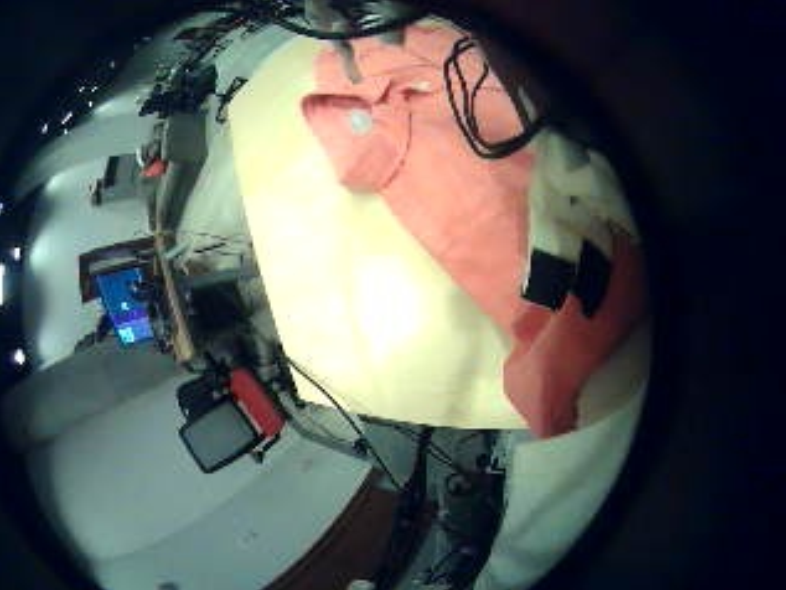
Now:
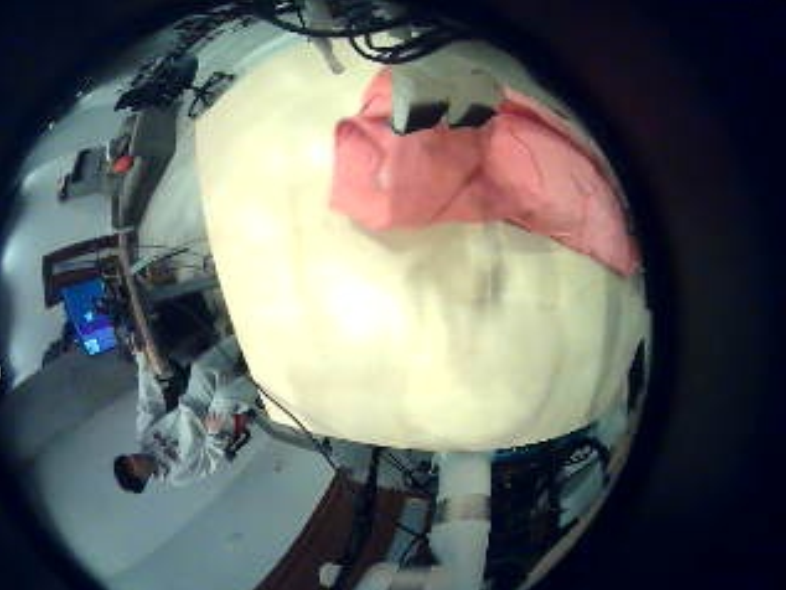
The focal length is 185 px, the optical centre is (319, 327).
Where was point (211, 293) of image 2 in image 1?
[247, 284]
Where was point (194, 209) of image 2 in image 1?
[231, 210]
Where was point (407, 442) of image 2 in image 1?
[472, 420]
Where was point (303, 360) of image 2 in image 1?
[343, 310]
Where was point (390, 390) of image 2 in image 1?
[455, 338]
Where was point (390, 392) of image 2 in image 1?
[455, 342]
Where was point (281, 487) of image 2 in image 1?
[306, 487]
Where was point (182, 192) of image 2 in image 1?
[218, 193]
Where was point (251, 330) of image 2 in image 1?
[284, 285]
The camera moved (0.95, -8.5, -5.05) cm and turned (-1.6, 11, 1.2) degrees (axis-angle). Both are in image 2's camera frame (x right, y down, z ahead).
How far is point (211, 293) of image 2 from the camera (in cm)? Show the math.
Same point in image 1: (247, 284)
Lens distortion: too large to triangulate
Depth ≈ 163.2 cm
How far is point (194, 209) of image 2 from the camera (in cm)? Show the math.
Same point in image 1: (231, 210)
Lens distortion: too large to triangulate
Depth ≈ 140.8 cm
